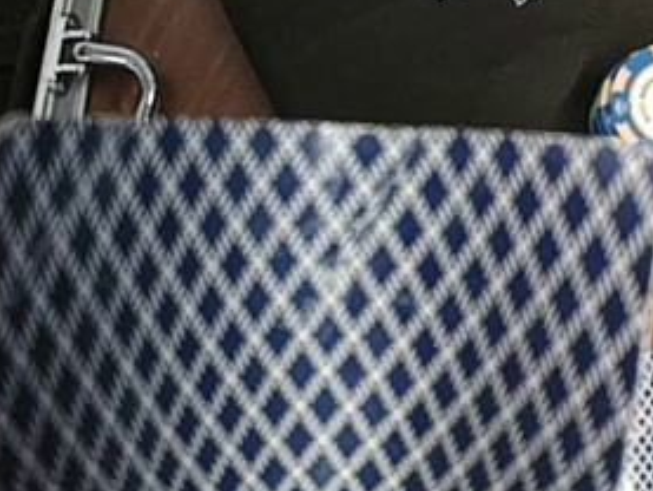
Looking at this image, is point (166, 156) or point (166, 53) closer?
point (166, 156)

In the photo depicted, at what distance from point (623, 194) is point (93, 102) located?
1.033 ft

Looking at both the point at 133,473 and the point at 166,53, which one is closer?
the point at 133,473

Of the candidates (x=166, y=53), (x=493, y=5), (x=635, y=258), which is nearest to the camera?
(x=635, y=258)

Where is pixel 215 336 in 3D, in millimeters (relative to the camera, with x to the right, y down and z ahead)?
(-7, 6, 51)

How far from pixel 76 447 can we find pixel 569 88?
245 mm

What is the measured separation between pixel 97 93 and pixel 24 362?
303 millimetres

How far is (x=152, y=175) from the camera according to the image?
0.049 metres

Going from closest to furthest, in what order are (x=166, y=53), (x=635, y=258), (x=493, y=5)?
1. (x=635, y=258)
2. (x=493, y=5)
3. (x=166, y=53)

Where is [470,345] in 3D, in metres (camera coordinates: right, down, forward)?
(0.009, 0.007, 0.051)

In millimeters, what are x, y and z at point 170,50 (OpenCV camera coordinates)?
(-66, -82, 323)

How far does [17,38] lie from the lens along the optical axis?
34.4cm

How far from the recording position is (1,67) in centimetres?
33.7

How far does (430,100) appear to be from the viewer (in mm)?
276

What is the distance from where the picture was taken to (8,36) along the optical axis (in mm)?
349

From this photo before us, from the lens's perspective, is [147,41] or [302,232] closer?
[302,232]

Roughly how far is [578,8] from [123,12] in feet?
0.643

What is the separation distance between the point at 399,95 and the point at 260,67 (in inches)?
2.18

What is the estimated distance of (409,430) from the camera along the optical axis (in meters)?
0.052

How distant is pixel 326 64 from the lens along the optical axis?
11.32 inches

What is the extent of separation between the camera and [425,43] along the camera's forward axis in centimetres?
27.9

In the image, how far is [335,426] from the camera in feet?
0.171
